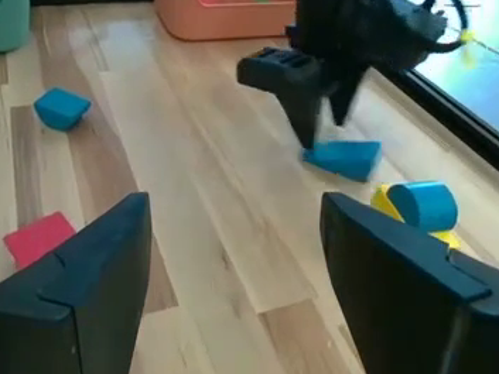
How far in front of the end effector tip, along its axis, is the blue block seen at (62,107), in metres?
0.274m.

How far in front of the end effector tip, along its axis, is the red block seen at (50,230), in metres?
0.149m.

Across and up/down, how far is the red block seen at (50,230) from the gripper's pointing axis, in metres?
0.103m left, then 0.101m down.

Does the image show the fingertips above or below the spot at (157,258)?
Above.

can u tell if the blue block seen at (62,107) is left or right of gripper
Left.

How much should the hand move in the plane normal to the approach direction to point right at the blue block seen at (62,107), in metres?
0.125m left, then 0.061m down.

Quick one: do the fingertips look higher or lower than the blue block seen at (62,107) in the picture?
Lower.

